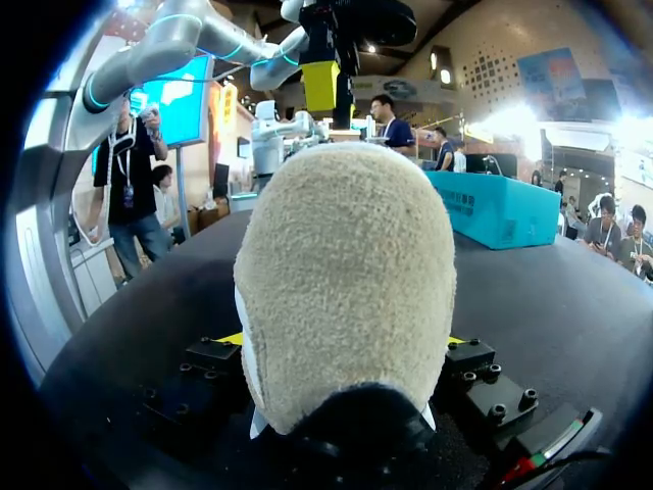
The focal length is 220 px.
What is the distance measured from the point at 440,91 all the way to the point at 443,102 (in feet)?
1.220

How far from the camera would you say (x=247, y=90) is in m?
4.136

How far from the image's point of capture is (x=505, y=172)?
3969mm

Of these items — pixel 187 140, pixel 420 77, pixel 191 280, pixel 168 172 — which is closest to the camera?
pixel 191 280

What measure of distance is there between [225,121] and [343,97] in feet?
17.024

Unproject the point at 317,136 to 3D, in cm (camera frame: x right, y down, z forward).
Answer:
(-21.2, -105.2, 175.9)

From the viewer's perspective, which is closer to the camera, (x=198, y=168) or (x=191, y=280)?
(x=191, y=280)

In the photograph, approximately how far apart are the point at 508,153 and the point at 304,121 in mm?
5247

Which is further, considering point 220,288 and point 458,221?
point 458,221

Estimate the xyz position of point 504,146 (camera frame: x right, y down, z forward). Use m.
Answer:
(4.127, -2.643, 3.752)

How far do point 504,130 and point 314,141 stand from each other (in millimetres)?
4944

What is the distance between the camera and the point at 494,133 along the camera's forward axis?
3.810 m

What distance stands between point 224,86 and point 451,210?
5.672 metres

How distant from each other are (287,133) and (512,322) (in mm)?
1677

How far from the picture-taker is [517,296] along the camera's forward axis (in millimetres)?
188

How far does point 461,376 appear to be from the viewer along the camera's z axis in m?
0.060

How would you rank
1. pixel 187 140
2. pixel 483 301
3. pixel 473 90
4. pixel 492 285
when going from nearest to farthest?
pixel 483 301
pixel 492 285
pixel 187 140
pixel 473 90

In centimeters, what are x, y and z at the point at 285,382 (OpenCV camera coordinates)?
(-1.2, 2.9, 4.0)

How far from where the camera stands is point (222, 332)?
6.12 inches

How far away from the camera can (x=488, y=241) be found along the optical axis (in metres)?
0.349

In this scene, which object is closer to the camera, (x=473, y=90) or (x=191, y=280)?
(x=191, y=280)

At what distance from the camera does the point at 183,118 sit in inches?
34.54

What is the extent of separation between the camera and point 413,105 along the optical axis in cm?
491.9
